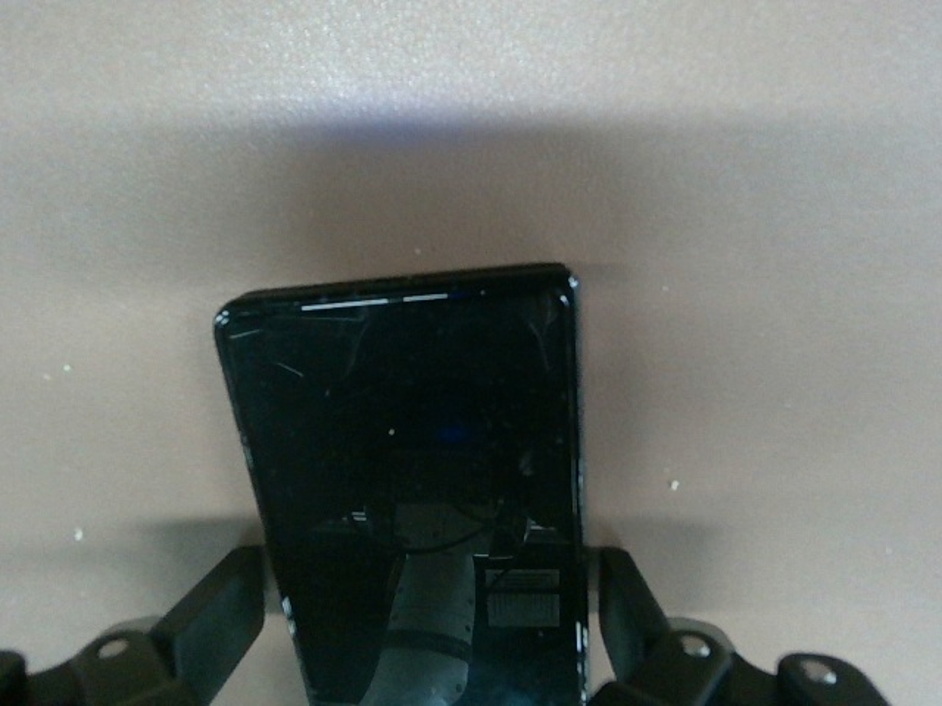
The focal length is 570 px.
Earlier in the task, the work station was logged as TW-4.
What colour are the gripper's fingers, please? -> The gripper's fingers are black.
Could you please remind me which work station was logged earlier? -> The work station logged earlier was TW-4.
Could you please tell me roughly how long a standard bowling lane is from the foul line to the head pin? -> About 18 metres (60 feet)
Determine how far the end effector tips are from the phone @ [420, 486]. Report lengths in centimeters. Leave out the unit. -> 5
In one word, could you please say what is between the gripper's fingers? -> Phone
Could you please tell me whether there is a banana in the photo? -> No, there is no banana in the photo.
